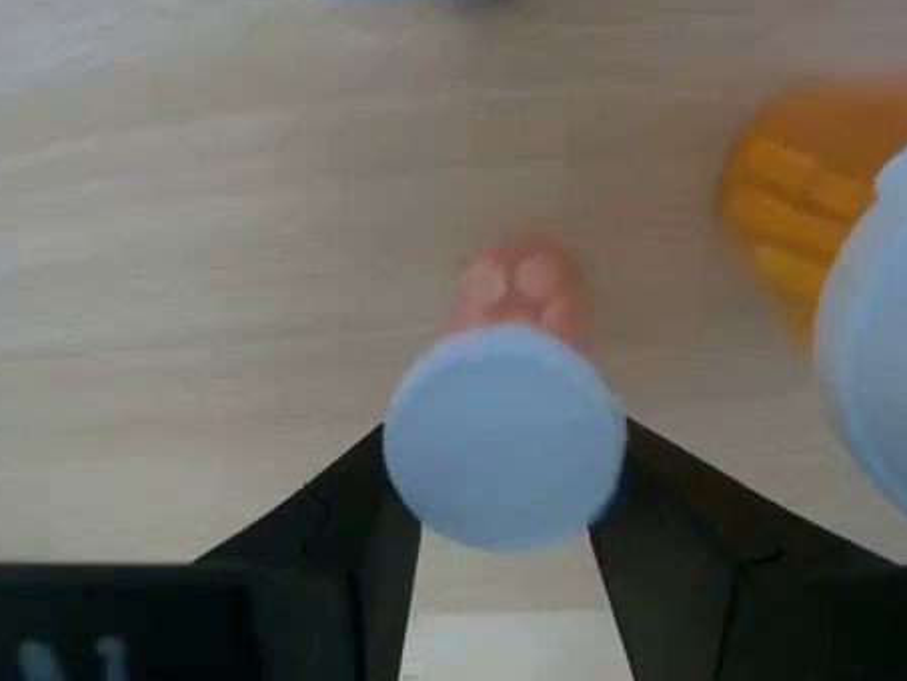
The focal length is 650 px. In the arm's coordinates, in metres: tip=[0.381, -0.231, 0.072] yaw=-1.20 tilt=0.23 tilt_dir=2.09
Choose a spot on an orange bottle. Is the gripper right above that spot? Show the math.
Orange bottle: at (815, 149)
Spot straight below the gripper: (517, 337)
Gap right in the picture ≈ 0.048 m
Gap up in the picture ≈ 0.044 m
Picture right, in the arm's axes = (cos(yaw), sin(yaw)) = (cos(-1.20), sin(-1.20)) = (0.362, -0.932)
Picture up, in the arm's axes = (-sin(yaw), cos(yaw)) = (0.932, 0.362)
Move = gap right × picture right + gap up × picture up = 0.048 × (0.362, -0.932) + 0.044 × (0.932, 0.362) = (0.058, -0.029) m
New position = tip + move = (0.381, -0.231) + (0.058, -0.029) = (0.439, -0.260) m
Length of the move = √(0.058² + (-0.029)²) = 0.065 m
Lined up (within 0.02 m)? 0.065 ≥ 0.02, so no
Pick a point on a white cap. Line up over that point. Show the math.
White cap: at (503, 419)
Spot straight below the gripper: (517, 337)
Gap right in the picture ≈ 0.005 m (measured in the arm's xy plane; from this camera angle, the point appears left of the landing spot)
Gap up in the picture ≈ 0.022 m (measured in the arm's xy plane; from this camera angle, the point appears below the landing spot)
Picture right, in the arm's axes = (cos(yaw), sin(yaw)) = (cos(-1.20), sin(-1.20)) = (0.362, -0.932)
Picture up, in the arm's axes = (-sin(yaw), cos(yaw)) = (0.932, 0.362)
Move = gap right × picture right + gap up × picture up = 0.005 × (0.362, -0.932) + 0.022 × (0.932, 0.362) = (0.022, 0.003) m
New position = tip + move = (0.381, -0.231) + (0.022, 0.003) = (0.403, -0.228) m
Length of the move = √(0.022² + 0.003²) = 0.022 m
Lined up before the move (within 0.02 m)? 0.022 ≥ 0.02, so no
